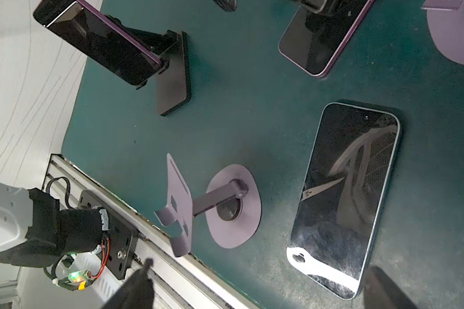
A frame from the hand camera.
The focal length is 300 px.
If the photo were flipped upside down, which of the blue-rimmed phone seen at <346, 199> or the dark phone seen at <99, 44> would end up nearer the bottom edge? -> The dark phone
If I tell someone to run a cable straight from the camera to one object, which needs less cable, the blue-rimmed phone seen at <346, 199> or the dark phone seen at <99, 44>? -> The blue-rimmed phone
Which of the dark phone seen at <99, 44> or the blue-rimmed phone seen at <346, 199> has the larger y coordinate if y increases upward in the image? -> The dark phone
A curtain drawn across the picture starting from the left side would cover which first, the blue-rimmed phone seen at <346, 199> or the dark phone seen at <99, 44>? -> The dark phone
Would a gripper nudging the dark phone seen at <99, 44> straight to the image's vertical midline push it left or right? -> Right
